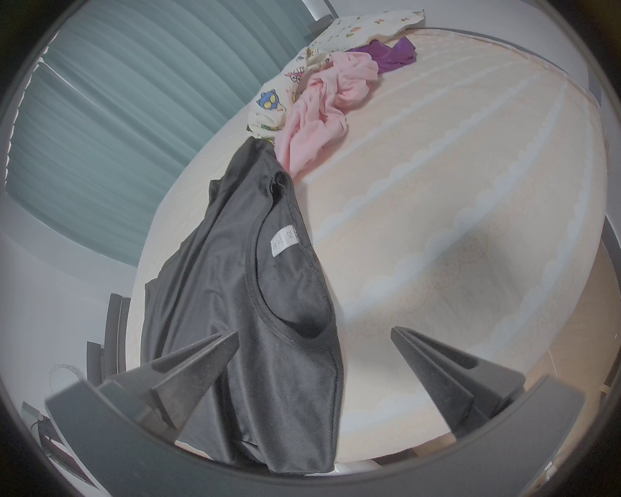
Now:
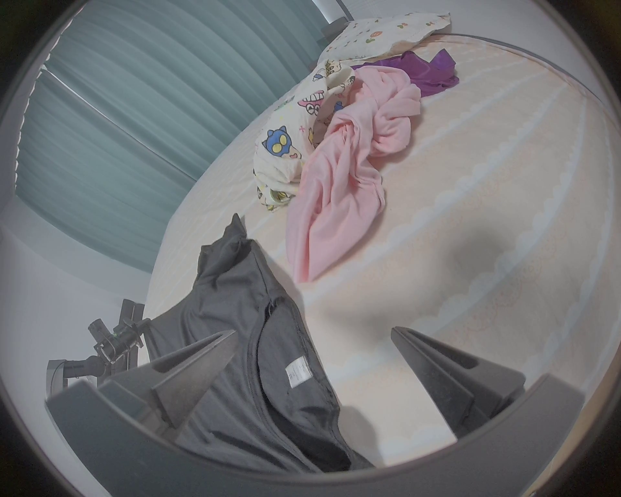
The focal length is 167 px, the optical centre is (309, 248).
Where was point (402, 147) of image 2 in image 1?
[359, 97]
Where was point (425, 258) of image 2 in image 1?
[375, 149]
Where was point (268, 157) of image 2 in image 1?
[261, 110]
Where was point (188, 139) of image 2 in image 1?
[177, 128]
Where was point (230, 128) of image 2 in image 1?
[218, 118]
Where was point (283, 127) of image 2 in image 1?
[273, 90]
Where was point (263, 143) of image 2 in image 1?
[257, 101]
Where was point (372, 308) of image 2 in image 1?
[339, 184]
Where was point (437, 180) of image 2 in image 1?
[385, 113]
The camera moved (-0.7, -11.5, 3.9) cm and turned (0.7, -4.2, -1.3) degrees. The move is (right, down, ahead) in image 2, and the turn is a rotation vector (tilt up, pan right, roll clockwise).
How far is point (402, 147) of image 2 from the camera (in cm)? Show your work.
Same point in image 1: (359, 97)
Lens distortion: too large to triangulate
Estimated depth ~ 15.4 cm
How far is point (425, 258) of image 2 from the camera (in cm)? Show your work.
Same point in image 1: (375, 149)
Lens distortion: too large to triangulate
Estimated depth ~ 12.1 cm
